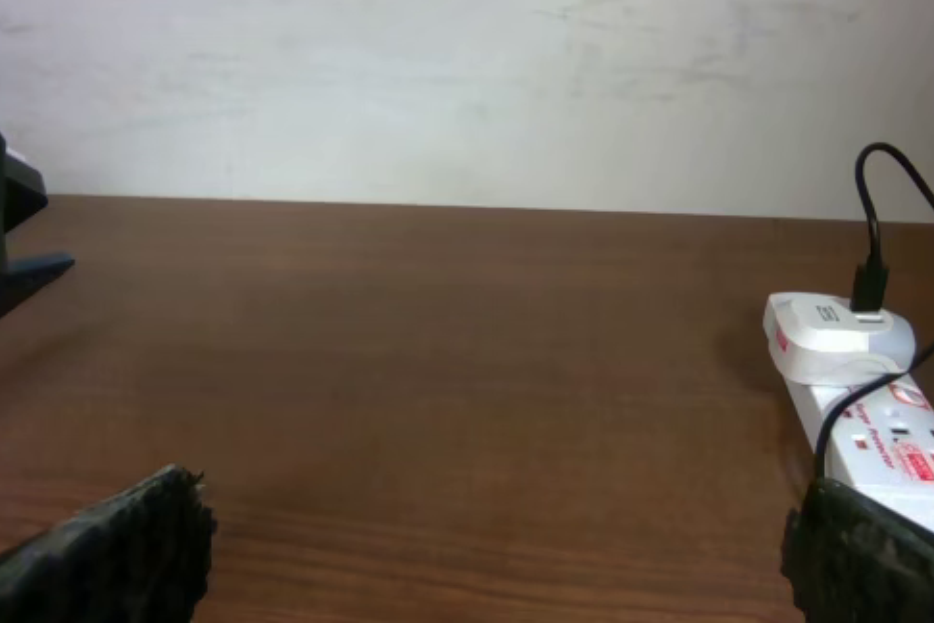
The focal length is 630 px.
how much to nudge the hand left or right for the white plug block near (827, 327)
0.174 metres to the right.
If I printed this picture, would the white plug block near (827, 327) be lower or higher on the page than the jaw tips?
Higher.
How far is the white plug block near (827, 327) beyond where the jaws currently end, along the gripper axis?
0.225 metres.
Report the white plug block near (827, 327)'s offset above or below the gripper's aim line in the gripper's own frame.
0.095 metres down.
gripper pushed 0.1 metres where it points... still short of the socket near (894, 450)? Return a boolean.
True
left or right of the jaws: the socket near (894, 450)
Right.
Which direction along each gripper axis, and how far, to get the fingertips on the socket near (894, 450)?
0.188 metres to the right; 0.131 metres down; 0.167 metres forward.
